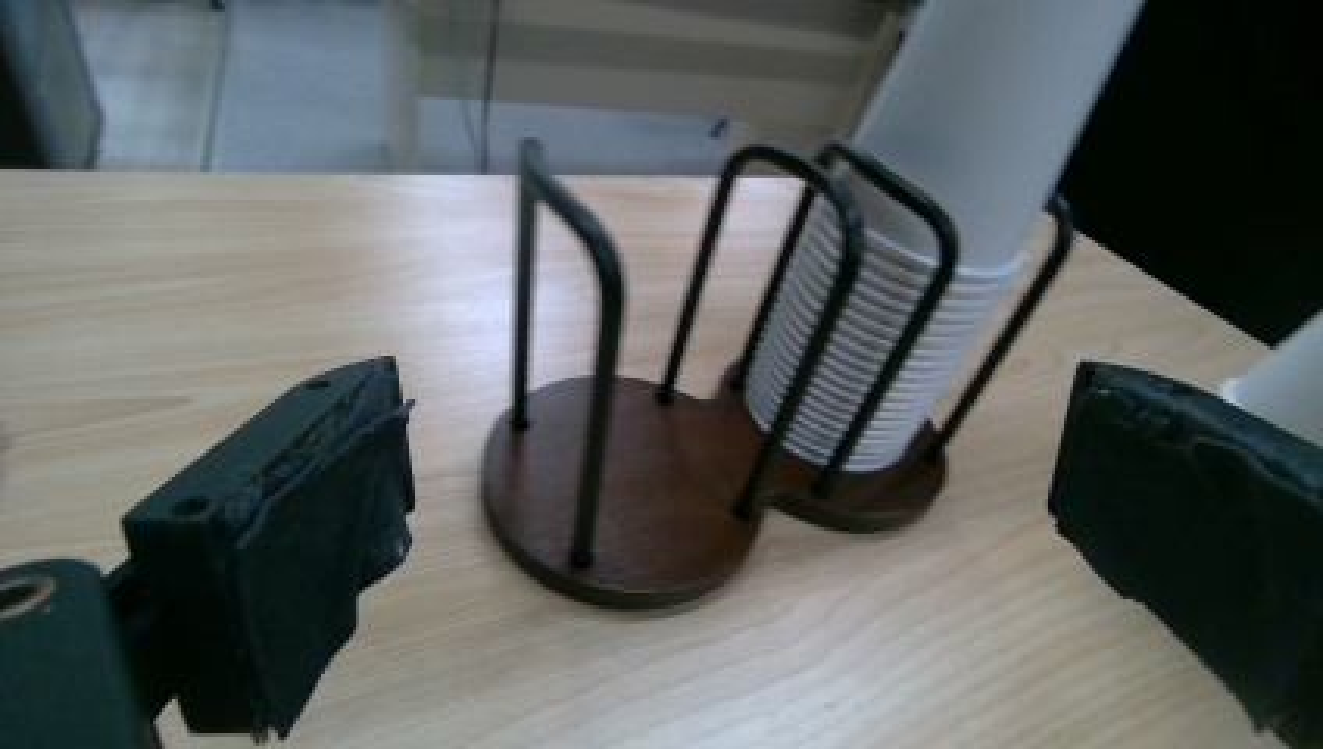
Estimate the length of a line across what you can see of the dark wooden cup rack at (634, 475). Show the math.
Physical size ≈ 13.2 cm
Opposite edges: (753, 542), (801, 158)
Apparent size = √((801 - 753)² + (542 - 158)²) = 387 px
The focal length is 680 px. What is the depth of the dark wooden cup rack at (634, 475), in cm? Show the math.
Depth = focal length · physical size / apparent size = 680 · 13.2 / 387 = 23.2 cm
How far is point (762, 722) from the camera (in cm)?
20.4
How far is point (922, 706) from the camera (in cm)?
21.8
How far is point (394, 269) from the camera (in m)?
0.345
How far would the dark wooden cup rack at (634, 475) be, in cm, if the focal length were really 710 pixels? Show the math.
Depth = focal length · physical size / apparent size = 710 · 13.2 / 387 = 24.2 cm
